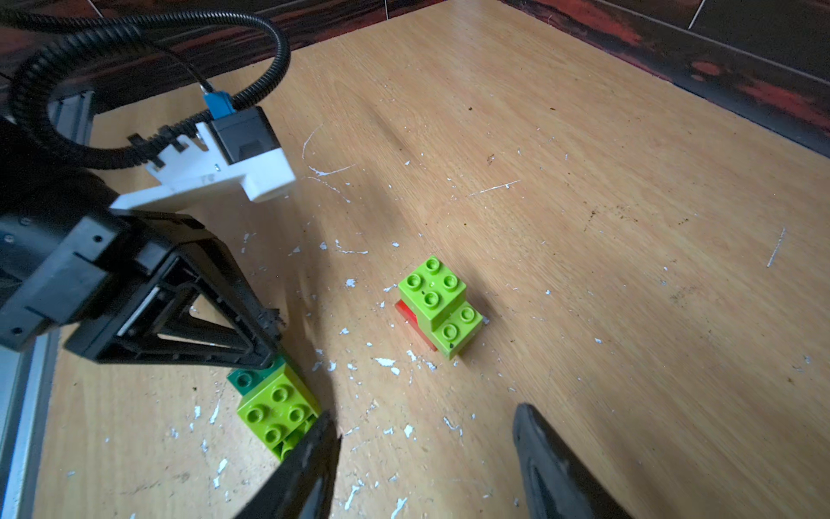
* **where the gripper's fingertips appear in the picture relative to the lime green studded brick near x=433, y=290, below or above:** below
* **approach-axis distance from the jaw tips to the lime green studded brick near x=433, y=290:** 9 centimeters
